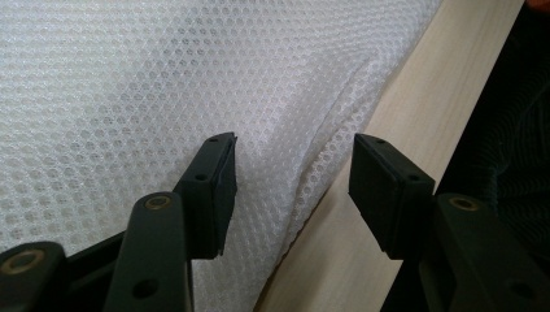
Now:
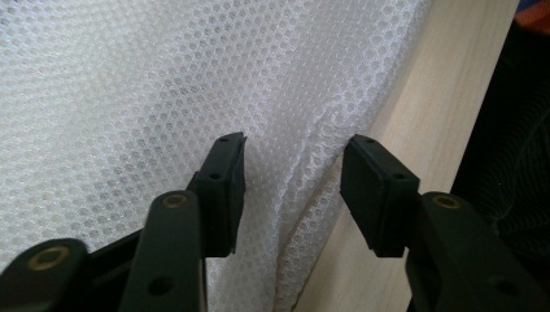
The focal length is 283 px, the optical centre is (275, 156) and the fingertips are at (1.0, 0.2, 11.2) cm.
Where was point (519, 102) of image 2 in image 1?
[523, 74]
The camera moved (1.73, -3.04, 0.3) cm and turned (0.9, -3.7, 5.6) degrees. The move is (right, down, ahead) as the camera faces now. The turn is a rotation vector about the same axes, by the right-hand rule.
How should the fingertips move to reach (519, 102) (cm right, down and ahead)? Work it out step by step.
Same point in image 1: (523, 74)
Lens distortion: small
Without the rotation = (523, 74) rotated by (-0.9, 3.7, -5.6) degrees = (546, 48)
Disparity in y = 48 − 102 = -54 px
Pixels from centre = 48 − 156 = -108 px
Depth = (focal length × move down − pixels from centre × move ahead) ÷ disparity = (283 × (-3.04) − (-108) × 0.3) ÷ (-54) = (-860.32 − (-32.4)) ÷ (-54) = -827.92 ÷ (-54) = 15.3 cm
Right of the camera ≈ 13.4 cm
Down from the camera ≈ -3.0 cm
From the fingertips = (right, down, depth) − fingertips = (13.4, -3.0, 15.3) − (1.0, 0.2, 11.2) = (12.4, -3.2, 4.1) cm
Between the fingers? no
